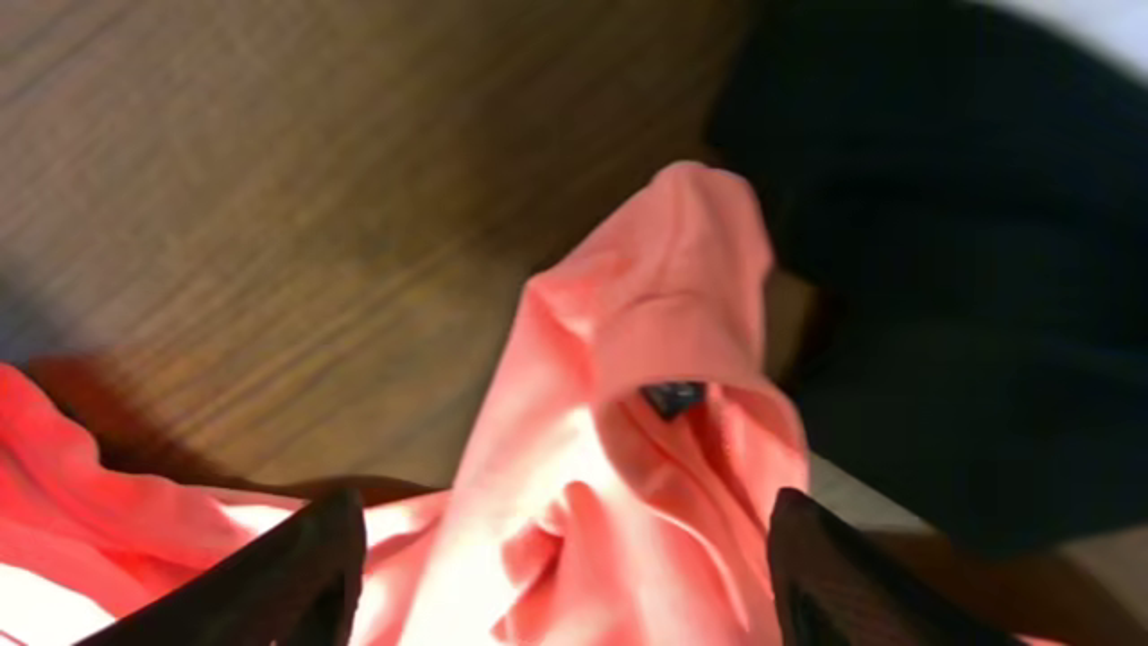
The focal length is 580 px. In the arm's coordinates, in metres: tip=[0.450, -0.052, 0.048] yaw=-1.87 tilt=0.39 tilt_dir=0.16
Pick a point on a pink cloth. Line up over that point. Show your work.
Pink cloth: at (587, 544)
Going straight down, the gripper lands at: (600, 455)
Error right in the picture: about -0.003 m
Error up in the picture: about -0.022 m
Picture right, in the arm's axes = (cos(yaw), sin(yaw)) = (cos(-1.87), sin(-1.87)) = (-0.295, -0.956)
Picture up, in the arm's axes = (-sin(yaw), cos(yaw)) = (0.956, -0.295)
Move = error right * picture right + error up * picture up = -0.003 * (-0.295, -0.956) + (-0.022) * (0.956, -0.295) = (-0.020, 0.009) m
New position = tip + move = (0.450, -0.052) + (-0.020, 0.009) = (0.430, -0.043) m
Length of the move = sqrt((-0.020)^2 + 0.009^2) = 0.022 m
Lined up before moving (within 0.02 m)? 0.022 >= 0.02, so no
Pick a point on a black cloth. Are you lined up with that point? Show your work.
Black cloth: at (1010, 235)
Going straight down, the gripper lands at: (600, 455)
Error right in the picture: about 0.086 m
Error up in the picture: about 0.052 m
Picture right, in the arm's axes = (cos(yaw), sin(yaw)) = (cos(-1.87), sin(-1.87)) = (-0.295, -0.956)
Picture up, in the arm's axes = (-sin(yaw), cos(yaw)) = (0.956, -0.295)
Move = error right * picture right + error up * picture up = 0.086 * (-0.295, -0.956) + 0.052 * (0.956, -0.295) = (0.024, -0.098) m
New position = tip + move = (0.450, -0.052) + (0.024, -0.098) = (0.474, -0.150) m
Length of the move = sqrt(0.024^2 + (-0.098)^2) = 0.101 m
Lined up (within 0.02 m)? 0.101 >= 0.02, so no
